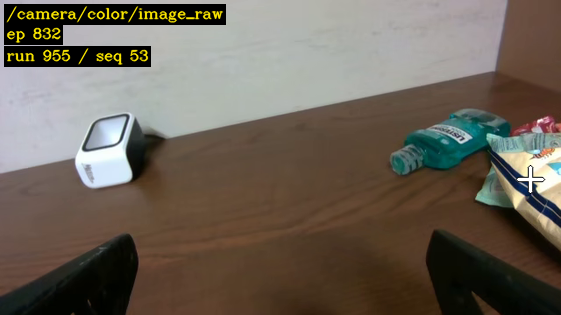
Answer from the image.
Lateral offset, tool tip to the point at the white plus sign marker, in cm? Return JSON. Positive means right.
{"right_cm": 21.1}
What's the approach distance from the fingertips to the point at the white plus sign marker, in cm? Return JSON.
{"answer_cm": 13.7}
